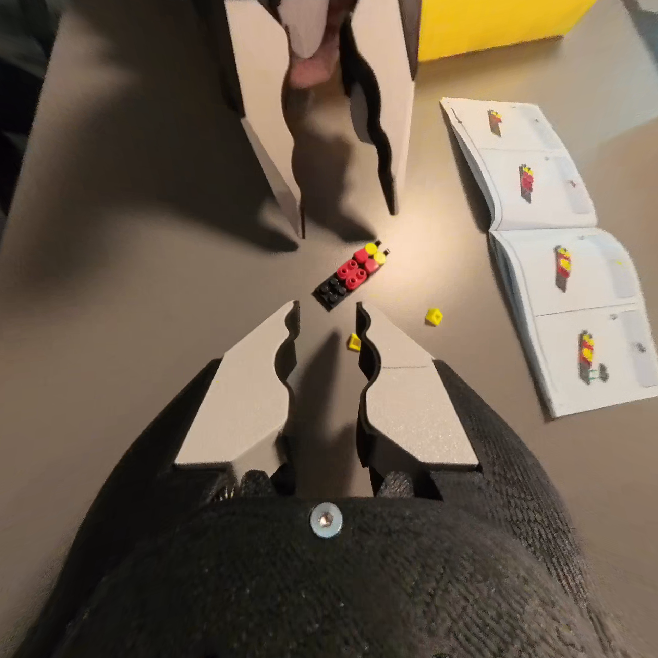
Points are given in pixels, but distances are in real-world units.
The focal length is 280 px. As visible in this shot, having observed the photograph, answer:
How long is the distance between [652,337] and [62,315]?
378 millimetres

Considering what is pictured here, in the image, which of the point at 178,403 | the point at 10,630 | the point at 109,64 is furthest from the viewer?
the point at 109,64

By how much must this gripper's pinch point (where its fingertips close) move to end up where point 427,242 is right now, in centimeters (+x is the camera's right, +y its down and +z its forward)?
(7.1, -4.8, 4.3)

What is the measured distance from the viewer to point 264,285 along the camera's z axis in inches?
6.56

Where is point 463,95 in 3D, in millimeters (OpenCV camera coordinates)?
(119, -207, 245)

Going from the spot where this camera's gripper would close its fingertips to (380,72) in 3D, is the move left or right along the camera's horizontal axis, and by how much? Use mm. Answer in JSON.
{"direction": "right", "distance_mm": 26}

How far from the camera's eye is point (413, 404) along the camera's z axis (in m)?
0.078

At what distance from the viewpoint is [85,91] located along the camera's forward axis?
0.179 metres

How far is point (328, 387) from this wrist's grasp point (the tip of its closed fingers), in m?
0.047

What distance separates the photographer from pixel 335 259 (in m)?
0.180

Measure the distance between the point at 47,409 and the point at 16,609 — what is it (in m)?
0.078

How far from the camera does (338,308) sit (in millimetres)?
171

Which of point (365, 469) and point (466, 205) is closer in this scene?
point (365, 469)

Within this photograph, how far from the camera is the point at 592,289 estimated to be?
198 millimetres

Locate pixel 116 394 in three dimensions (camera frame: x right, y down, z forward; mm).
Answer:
(-106, 33, 138)

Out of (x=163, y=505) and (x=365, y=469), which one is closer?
(x=163, y=505)

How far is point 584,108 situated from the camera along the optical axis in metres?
0.272

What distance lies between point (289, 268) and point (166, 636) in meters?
0.156

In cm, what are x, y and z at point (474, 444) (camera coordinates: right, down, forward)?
(3.5, 2.8, 6.7)

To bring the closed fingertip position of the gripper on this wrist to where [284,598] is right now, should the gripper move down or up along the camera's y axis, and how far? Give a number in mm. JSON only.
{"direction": "down", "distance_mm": 54}

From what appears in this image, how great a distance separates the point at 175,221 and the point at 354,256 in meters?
0.110

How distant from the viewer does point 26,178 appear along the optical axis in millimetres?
157

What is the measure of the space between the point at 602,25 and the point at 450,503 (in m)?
0.555

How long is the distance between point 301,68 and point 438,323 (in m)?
0.183

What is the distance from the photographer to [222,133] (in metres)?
0.189

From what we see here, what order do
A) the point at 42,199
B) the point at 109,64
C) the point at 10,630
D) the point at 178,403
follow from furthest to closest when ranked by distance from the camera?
the point at 109,64
the point at 42,199
the point at 10,630
the point at 178,403

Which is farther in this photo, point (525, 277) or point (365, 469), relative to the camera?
point (525, 277)
